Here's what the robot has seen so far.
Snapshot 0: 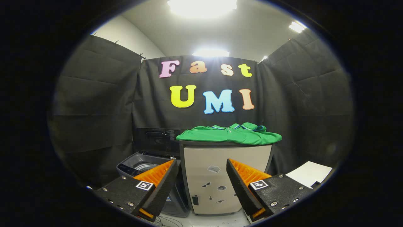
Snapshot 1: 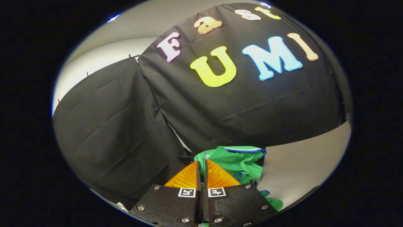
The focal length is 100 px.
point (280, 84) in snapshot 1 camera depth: 0.543 m
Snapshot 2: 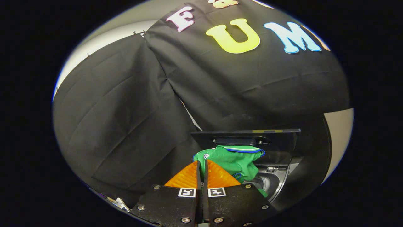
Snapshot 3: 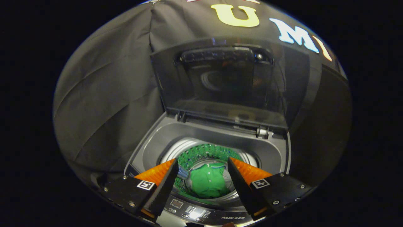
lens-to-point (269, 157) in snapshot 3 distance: 0.205 m
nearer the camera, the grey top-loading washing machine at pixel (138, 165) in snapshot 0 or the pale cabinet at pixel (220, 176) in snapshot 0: the pale cabinet
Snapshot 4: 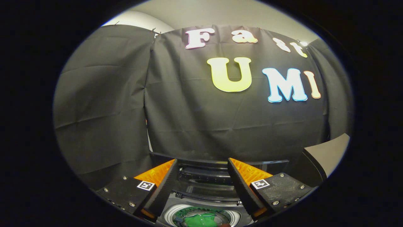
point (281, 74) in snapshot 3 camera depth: 0.145 m
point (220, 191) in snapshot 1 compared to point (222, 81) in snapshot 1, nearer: point (220, 191) in snapshot 1
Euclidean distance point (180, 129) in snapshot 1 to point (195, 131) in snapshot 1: 0.139 m
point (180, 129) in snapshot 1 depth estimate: 0.943 m
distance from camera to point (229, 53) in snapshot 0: 2.559 m
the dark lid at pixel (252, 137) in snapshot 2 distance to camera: 0.254 m
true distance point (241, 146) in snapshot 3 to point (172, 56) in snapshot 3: 0.313 m
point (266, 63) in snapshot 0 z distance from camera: 1.056 m
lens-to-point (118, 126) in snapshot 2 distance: 0.516 m
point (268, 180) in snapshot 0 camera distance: 0.067 m
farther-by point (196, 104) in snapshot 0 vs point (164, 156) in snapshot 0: 0.581 m
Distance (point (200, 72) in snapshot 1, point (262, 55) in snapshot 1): 0.509 m
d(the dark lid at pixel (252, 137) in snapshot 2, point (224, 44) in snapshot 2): 0.691 m
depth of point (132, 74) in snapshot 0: 1.033 m
